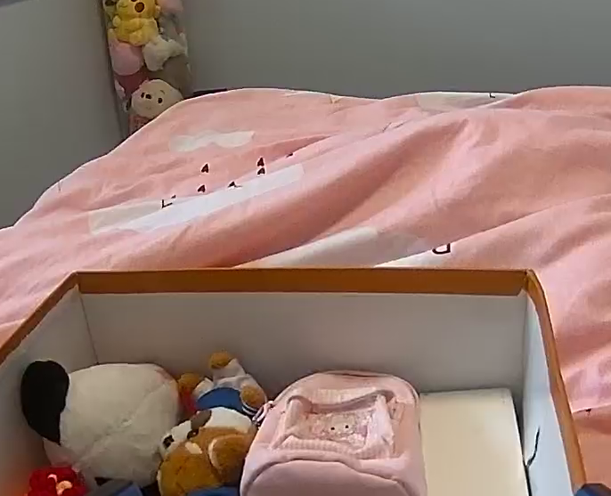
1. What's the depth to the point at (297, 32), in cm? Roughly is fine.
206cm
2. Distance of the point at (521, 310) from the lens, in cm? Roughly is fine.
38cm
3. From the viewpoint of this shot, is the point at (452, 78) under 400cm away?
yes
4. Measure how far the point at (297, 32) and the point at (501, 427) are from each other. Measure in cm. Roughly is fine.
188cm
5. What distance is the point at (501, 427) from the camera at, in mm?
363mm
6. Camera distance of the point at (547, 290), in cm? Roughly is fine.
46cm
